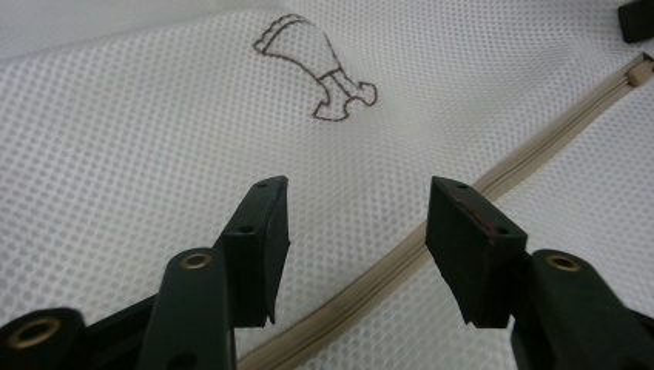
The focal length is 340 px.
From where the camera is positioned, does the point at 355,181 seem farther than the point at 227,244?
Yes

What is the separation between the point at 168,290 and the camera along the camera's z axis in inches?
2.45

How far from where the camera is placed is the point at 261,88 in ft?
0.64

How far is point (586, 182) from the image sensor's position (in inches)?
7.26

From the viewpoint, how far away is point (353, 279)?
0.481 ft

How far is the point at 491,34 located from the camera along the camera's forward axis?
0.23 meters

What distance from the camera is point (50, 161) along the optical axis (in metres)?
0.15

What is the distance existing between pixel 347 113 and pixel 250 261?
0.14m

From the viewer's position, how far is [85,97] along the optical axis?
0.549 feet

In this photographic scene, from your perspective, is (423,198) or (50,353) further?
(423,198)

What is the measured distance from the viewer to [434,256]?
4.03 inches

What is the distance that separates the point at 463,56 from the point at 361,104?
0.290 ft

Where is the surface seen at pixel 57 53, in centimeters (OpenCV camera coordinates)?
(-13.6, -6.7, 16.7)

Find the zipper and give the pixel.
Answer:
(480, 185)

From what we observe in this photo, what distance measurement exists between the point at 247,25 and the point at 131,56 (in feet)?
0.22

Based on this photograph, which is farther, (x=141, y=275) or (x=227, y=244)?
(x=141, y=275)

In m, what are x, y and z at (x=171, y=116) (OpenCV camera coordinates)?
(-0.082, -0.037, 0.177)

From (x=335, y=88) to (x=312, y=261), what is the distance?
108 millimetres
